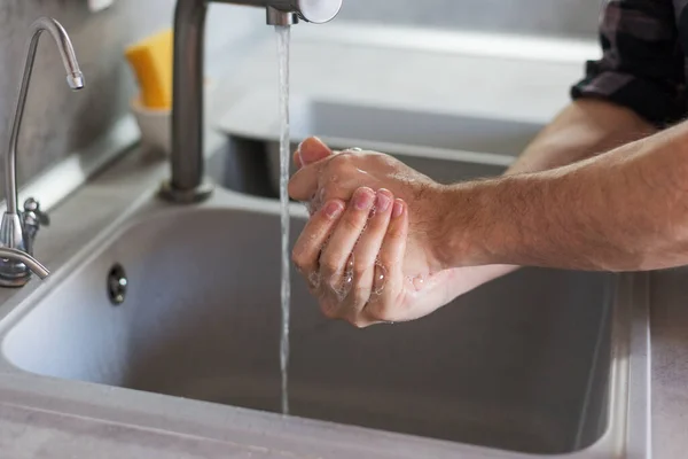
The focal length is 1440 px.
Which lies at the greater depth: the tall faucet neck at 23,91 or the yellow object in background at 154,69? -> the yellow object in background
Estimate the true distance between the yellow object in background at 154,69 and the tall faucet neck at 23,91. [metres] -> 0.37m
